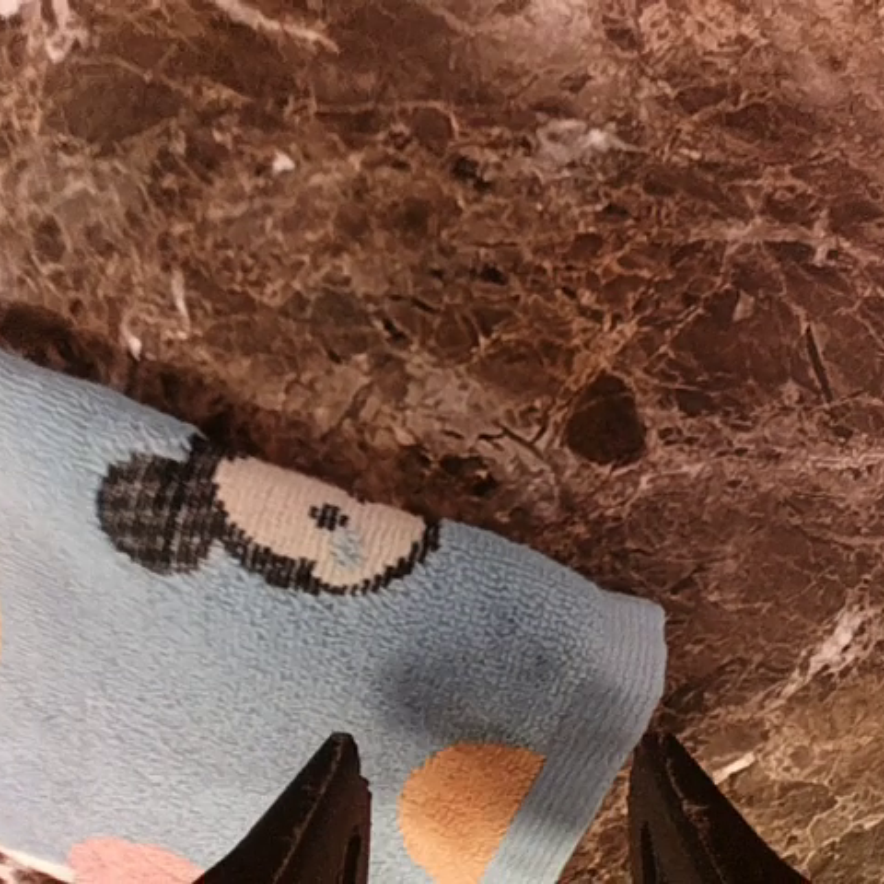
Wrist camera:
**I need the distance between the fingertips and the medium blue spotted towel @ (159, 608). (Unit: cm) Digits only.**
6.4

